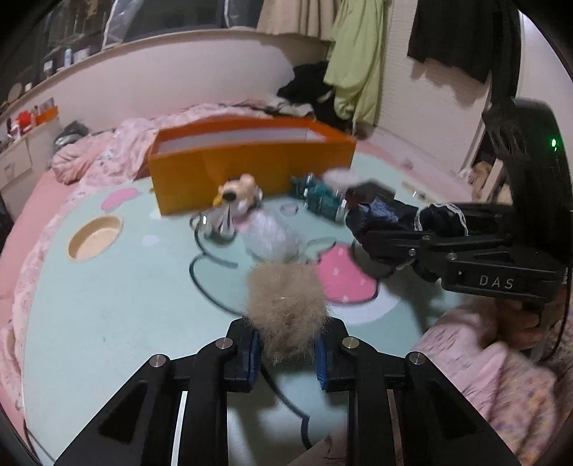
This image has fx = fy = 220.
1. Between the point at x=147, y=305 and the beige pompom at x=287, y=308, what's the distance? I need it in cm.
In the real scene, the point at x=147, y=305 and the beige pompom at x=287, y=308 are separated by 10.5 centimetres, point to point.
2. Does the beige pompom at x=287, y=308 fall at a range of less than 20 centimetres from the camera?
Yes.
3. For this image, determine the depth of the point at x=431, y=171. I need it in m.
Measured from the camera, the point at x=431, y=171 is 0.812 metres away.
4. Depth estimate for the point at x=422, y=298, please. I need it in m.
From the viewpoint of this photo, the point at x=422, y=298 is 0.152 metres away.
